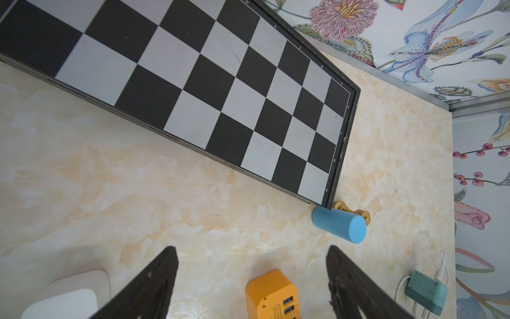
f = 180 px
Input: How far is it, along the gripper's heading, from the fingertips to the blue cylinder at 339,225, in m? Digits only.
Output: 0.088
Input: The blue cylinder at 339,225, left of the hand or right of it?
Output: right
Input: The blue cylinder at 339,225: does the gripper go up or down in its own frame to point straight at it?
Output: down
